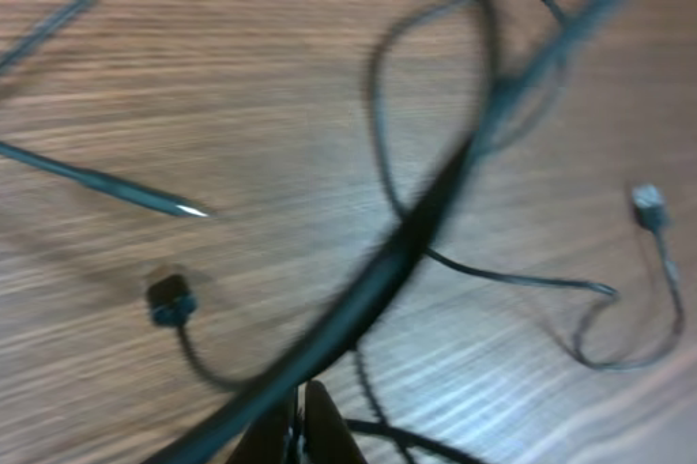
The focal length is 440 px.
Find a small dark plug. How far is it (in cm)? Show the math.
Location: (170, 300)
Opposite edges: (160, 281), (181, 325)
Apparent size = √((181 - 160)² + (325 - 281)²) = 49 px
Actual size ≈ 1.9 cm
Distance from the camera = focal length × actual size / apparent size = 440 × 1.9 / 49 = 17.1 cm
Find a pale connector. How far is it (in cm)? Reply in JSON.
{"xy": [650, 204], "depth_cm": 30.5}
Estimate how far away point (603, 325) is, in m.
0.28
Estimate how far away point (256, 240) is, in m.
0.18
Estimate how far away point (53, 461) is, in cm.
14.8
